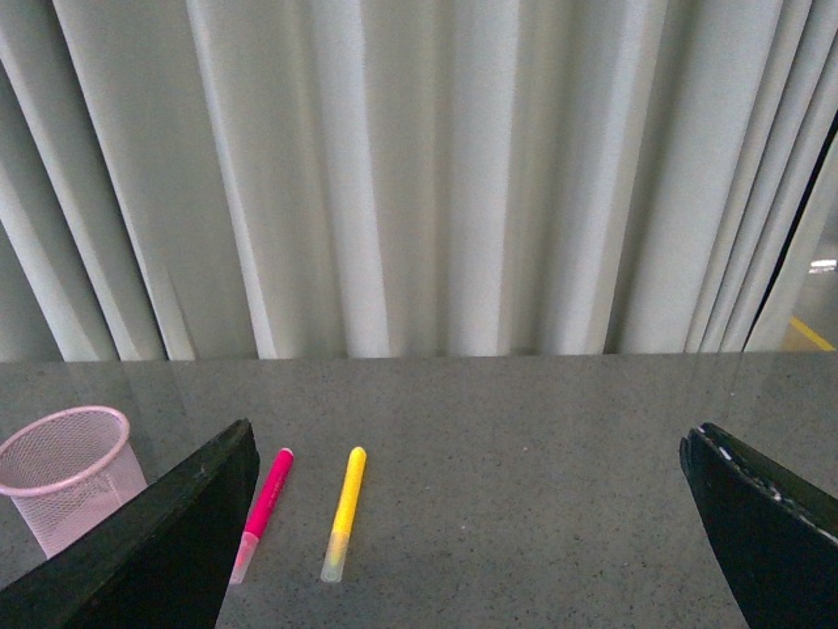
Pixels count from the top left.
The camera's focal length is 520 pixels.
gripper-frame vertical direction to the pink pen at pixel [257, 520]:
down
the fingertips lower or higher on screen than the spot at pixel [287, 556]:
higher
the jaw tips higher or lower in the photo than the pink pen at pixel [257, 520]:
higher
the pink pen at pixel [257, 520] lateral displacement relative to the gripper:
left 14.3 centimetres
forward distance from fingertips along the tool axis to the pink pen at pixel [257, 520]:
21.3 centimetres
